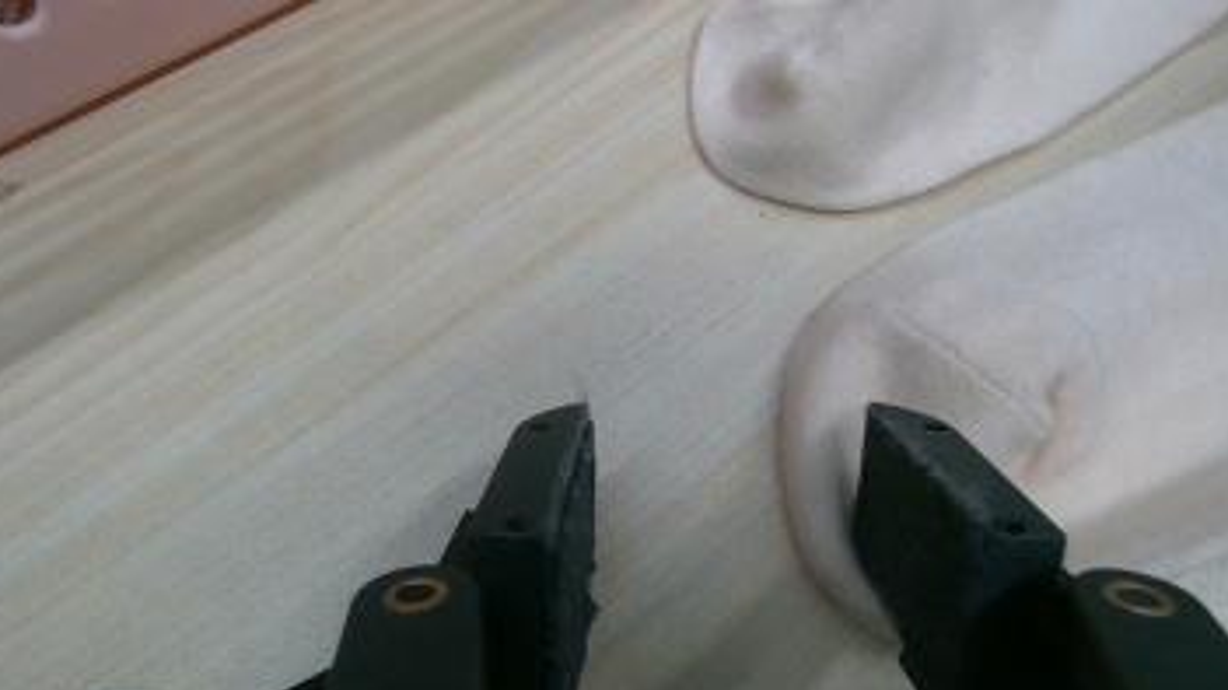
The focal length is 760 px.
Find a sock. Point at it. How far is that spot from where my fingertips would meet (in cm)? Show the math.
Where the fingertips would meet: pixel (726, 470), depth ~ 11.4 cm
Sock: pixel (1142, 323), depth ~ 13.0 cm
Forward = object depth - fingertip depth = 13.0 - 11.4 = 1.6 cm
Right of the fingertips ~ 7.3 cm
Down from the fingertips ~ -2.4 cm
Total distance = sqrt(forward**2 + right**2 + down**2) = sqrt(1.6**2 + 7.3**2 + (-2.4)**2) = 7.8 cm
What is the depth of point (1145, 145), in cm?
14.4
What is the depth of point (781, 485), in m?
0.118
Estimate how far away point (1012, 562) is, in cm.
6.9
